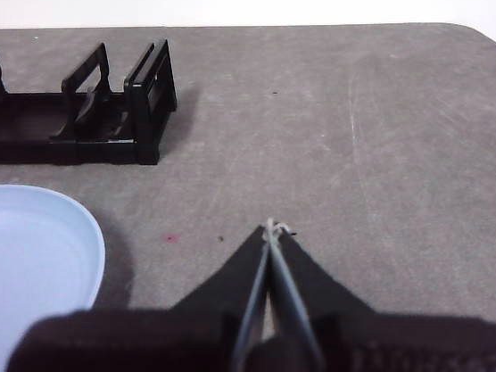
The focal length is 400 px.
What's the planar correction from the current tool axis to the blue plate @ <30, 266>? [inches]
6.3 inches left; 3.6 inches down
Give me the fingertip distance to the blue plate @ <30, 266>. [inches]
8.4 inches
